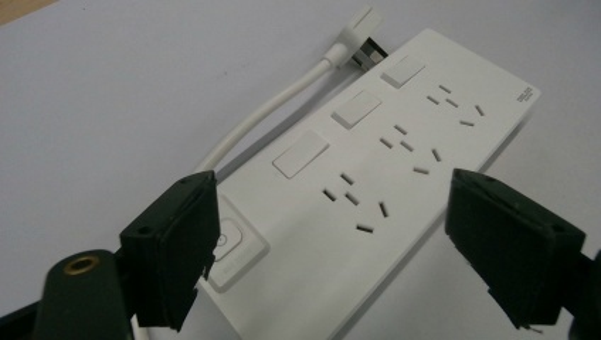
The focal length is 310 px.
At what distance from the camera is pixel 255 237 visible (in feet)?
0.45

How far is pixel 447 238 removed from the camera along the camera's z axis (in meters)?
0.17

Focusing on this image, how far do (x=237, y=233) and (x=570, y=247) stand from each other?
114 mm

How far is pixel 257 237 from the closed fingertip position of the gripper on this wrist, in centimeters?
4.5

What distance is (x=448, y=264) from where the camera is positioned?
6.26 inches

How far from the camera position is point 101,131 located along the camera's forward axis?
20.1 centimetres

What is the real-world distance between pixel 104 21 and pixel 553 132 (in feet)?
1.15

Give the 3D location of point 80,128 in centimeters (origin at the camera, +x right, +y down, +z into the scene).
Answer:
(-14.6, -2.8, 20.2)

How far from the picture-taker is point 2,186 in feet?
0.59

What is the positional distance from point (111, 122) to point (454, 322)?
233 millimetres

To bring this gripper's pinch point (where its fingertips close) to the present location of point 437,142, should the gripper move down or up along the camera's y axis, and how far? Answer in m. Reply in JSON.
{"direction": "up", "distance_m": 0.023}

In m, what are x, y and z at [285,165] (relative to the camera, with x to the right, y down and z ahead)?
(-0.008, -0.003, 0.158)

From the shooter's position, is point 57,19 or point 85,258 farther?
point 57,19

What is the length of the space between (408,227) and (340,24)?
0.18 meters

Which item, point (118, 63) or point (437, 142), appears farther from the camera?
point (118, 63)

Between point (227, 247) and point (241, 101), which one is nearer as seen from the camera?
point (227, 247)

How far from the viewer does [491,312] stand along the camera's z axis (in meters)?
0.15

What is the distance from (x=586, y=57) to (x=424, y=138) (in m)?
0.18

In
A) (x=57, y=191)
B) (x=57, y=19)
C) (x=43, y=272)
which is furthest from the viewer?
(x=57, y=19)

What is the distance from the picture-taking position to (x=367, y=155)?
16.2 cm

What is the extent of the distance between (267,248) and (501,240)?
91 mm

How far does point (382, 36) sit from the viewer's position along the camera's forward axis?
0.25m

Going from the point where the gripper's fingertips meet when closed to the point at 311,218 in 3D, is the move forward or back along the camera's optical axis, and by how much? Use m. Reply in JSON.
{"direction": "forward", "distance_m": 0.031}

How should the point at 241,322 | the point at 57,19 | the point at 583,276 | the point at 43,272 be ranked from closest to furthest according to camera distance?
1. the point at 583,276
2. the point at 241,322
3. the point at 43,272
4. the point at 57,19

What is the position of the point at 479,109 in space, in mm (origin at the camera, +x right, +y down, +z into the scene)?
(104, -35, 178)

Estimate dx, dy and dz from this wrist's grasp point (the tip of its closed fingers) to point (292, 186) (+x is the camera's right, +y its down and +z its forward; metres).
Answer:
(-0.014, 0.000, 0.039)

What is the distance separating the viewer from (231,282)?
130 mm
